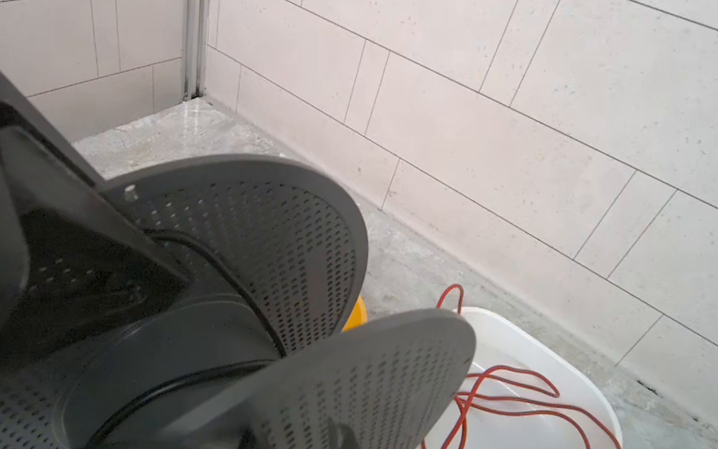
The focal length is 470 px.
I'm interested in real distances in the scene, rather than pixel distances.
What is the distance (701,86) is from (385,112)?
32.4 centimetres

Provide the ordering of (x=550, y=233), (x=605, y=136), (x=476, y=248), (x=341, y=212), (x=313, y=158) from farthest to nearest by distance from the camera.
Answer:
(x=313, y=158) → (x=476, y=248) → (x=550, y=233) → (x=605, y=136) → (x=341, y=212)

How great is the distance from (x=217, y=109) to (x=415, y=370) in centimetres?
69.0

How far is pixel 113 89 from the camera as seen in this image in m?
0.681

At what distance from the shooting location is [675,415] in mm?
564

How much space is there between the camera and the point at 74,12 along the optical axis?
572 millimetres

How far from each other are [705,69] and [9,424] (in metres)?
0.547

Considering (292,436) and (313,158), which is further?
(313,158)

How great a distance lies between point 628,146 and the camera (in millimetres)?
508

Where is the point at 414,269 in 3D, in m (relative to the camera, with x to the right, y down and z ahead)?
(0.063, 0.052, 0.605)

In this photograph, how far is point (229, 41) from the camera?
2.412 ft

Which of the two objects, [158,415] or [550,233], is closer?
[158,415]

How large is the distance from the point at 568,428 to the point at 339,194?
15.44 inches

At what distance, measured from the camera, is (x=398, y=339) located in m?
0.123

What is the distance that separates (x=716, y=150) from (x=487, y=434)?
1.052ft

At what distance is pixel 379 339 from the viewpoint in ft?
0.380

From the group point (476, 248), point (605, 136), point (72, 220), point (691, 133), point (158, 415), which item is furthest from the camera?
point (476, 248)

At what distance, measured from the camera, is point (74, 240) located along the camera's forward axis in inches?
3.90

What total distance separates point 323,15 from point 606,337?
51.4cm

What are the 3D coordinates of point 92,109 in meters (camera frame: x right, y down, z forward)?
(-0.414, -0.164, 0.667)

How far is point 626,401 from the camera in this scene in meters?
0.554

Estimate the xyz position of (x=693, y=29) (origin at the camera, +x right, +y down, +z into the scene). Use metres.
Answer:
(0.286, -0.161, 0.442)

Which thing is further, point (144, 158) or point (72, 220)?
point (144, 158)
